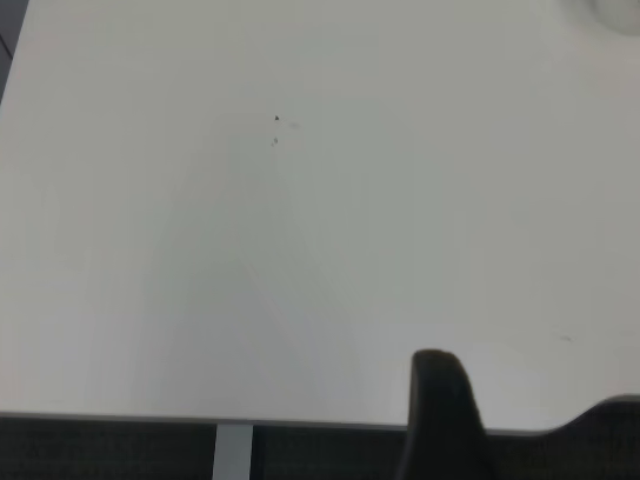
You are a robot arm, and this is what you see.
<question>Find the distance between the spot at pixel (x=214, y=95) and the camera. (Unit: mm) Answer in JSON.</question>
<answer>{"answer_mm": 575}</answer>
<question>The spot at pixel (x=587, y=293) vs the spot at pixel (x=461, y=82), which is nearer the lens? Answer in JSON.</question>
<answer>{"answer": "spot at pixel (x=587, y=293)"}</answer>
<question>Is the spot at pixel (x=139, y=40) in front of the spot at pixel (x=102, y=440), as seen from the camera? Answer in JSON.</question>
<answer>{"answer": true}</answer>
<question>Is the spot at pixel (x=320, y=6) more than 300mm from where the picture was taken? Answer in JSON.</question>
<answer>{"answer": true}</answer>
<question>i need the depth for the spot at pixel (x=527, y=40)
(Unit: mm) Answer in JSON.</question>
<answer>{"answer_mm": 596}</answer>
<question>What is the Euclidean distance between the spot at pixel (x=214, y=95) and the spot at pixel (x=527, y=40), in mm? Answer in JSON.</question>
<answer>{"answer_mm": 259}</answer>
